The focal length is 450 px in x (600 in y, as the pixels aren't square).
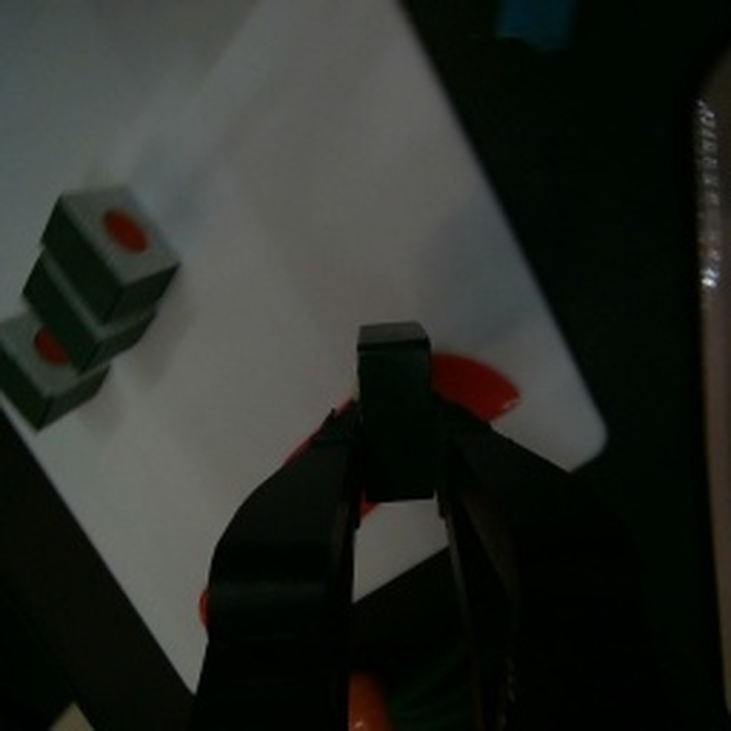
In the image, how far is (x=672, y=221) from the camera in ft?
0.535

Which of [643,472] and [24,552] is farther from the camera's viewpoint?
[24,552]

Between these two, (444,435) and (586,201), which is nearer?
(444,435)

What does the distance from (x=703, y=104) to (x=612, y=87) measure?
30mm

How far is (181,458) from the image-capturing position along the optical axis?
240 mm

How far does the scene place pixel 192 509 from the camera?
24.7 cm

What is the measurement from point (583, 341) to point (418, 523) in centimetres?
9.9

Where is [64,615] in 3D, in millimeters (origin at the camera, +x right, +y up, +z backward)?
(-202, -124, -293)

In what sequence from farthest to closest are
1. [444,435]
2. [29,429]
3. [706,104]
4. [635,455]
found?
[29,429], [635,455], [706,104], [444,435]

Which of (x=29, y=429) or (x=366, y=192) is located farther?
(x=29, y=429)

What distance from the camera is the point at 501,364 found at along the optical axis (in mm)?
189

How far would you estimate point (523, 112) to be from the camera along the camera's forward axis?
0.164 m

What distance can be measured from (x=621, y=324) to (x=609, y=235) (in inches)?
1.06

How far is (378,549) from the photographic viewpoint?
228 mm

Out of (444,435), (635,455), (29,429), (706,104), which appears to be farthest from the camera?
(29,429)

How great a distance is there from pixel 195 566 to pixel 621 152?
25.9cm

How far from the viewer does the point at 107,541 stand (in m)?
0.267

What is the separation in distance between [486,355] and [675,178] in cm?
8.3

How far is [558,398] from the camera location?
18.8 cm

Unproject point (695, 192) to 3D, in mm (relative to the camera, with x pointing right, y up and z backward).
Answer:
(118, 47, -159)

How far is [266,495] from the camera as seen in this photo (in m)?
0.089

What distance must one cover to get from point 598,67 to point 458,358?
95mm

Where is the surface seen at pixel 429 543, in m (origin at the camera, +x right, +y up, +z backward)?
(0.030, -0.066, -0.220)
